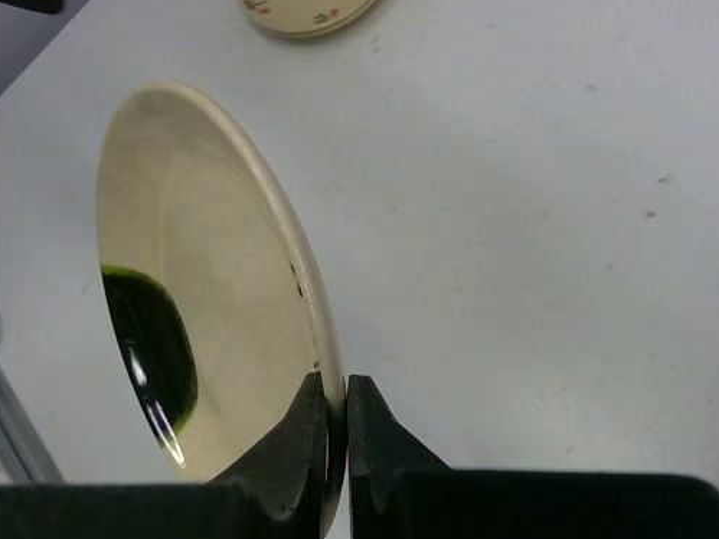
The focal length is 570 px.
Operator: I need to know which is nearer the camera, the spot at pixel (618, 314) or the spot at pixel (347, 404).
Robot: the spot at pixel (347, 404)
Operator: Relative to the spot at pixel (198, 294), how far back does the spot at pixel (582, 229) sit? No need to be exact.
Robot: 205 mm
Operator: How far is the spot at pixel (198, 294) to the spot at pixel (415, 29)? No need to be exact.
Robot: 369 mm
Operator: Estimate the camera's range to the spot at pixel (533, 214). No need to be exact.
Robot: 424 mm
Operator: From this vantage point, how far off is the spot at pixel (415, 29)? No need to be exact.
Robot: 489 mm
